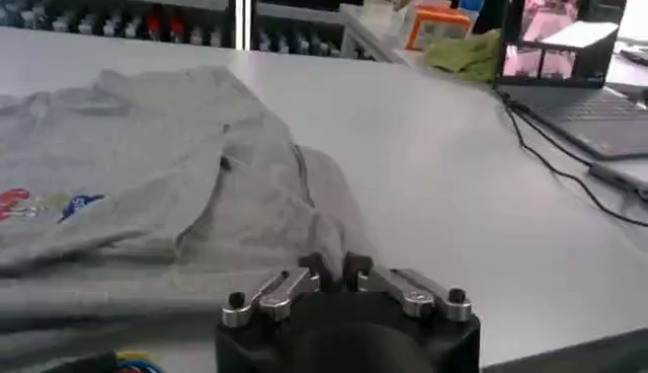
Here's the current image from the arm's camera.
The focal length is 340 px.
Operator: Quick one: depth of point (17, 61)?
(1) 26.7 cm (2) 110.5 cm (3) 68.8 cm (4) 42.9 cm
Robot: 4
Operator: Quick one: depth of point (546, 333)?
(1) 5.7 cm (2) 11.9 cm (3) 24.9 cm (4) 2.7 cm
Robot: 3
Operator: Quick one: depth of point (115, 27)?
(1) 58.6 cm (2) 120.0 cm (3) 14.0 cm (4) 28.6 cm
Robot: 2
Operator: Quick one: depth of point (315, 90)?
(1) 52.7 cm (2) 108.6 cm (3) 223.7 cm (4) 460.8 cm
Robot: 1
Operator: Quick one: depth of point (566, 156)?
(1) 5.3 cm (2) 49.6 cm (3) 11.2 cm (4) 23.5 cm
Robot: 2
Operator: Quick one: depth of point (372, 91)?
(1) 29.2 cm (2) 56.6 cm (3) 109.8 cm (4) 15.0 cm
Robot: 2
